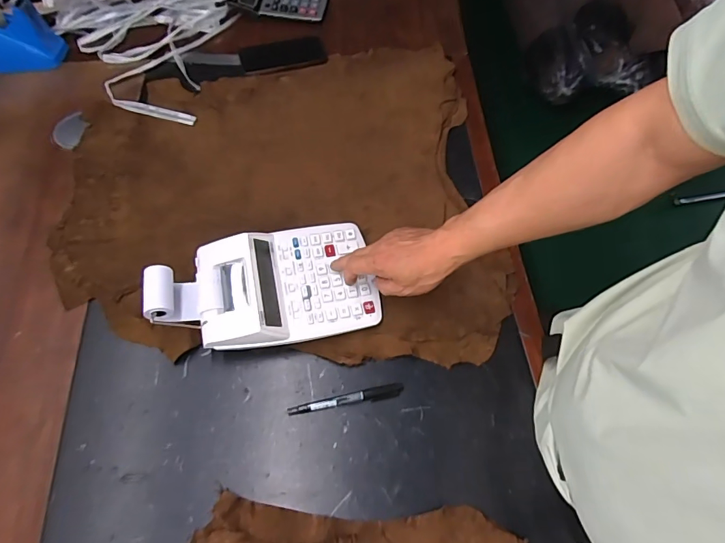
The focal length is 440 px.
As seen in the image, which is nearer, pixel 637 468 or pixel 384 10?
pixel 637 468

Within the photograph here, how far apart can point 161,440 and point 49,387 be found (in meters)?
0.166

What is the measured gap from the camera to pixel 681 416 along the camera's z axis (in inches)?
9.48

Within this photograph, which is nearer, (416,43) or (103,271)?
(103,271)

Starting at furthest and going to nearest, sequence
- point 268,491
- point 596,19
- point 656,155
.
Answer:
1. point 596,19
2. point 268,491
3. point 656,155

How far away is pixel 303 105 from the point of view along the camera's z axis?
2.554 feet

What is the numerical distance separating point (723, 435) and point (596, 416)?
95mm

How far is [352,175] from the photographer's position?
0.705 m

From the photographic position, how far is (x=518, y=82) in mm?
1858

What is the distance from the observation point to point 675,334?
246 mm

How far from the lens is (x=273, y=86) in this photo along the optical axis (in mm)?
805

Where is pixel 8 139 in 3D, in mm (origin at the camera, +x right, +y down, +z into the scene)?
(-629, -235, 786)

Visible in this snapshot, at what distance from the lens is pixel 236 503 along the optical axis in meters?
0.484

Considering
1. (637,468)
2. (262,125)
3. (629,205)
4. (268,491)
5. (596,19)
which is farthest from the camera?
(596,19)

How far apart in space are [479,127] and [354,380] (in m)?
0.486

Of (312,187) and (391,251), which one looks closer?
(391,251)

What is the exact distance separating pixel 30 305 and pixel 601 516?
695 mm

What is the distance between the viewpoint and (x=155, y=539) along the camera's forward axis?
0.472 m

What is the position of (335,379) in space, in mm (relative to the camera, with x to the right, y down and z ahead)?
(-34, 136, 554)

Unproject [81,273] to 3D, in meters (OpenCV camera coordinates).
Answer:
(-0.397, 0.002, 0.625)

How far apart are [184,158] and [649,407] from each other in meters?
0.702

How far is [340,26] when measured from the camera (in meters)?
0.897

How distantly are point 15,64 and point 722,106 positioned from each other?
1108 mm
